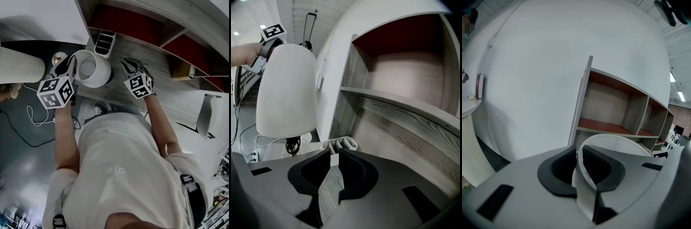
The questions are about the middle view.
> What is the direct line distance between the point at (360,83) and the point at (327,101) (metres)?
Approximately 0.520 metres
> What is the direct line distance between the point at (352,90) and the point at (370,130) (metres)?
Approximately 0.186 metres
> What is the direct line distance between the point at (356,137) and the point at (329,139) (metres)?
Approximately 0.138 metres
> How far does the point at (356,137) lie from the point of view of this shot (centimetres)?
Approximately 34.8 centimetres
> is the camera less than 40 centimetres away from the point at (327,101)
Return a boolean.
False
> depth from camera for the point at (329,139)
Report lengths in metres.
Approximately 0.323 metres
